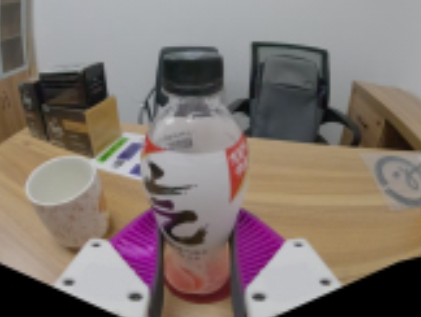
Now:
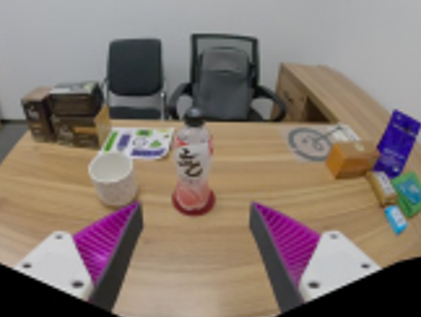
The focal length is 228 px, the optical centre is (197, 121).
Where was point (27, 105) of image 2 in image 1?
[22, 89]
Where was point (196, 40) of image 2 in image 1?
[257, 49]
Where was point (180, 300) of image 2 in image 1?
out of view
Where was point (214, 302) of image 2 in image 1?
out of view
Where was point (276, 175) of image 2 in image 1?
[361, 233]
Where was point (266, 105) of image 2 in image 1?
[336, 131]
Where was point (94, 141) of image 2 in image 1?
[87, 145]
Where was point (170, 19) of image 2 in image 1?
[229, 28]
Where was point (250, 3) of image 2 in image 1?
[318, 14]
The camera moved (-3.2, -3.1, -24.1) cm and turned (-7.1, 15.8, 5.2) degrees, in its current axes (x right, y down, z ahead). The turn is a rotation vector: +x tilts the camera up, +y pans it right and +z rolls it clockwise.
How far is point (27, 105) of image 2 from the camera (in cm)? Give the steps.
In image 1: (22, 89)
Lens distortion: too large to triangulate
Depth ≈ 51.7 cm
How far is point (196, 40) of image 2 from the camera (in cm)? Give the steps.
In image 1: (257, 49)
Lens distortion: too large to triangulate
Depth ≈ 133.1 cm
